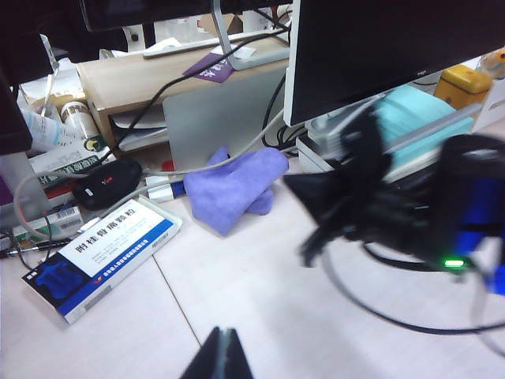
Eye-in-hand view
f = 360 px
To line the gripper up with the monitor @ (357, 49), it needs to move 0.131 m right.
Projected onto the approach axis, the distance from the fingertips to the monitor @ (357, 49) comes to 0.428 m.
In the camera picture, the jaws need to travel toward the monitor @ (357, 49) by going up.
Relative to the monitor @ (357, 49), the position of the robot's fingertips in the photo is lower.
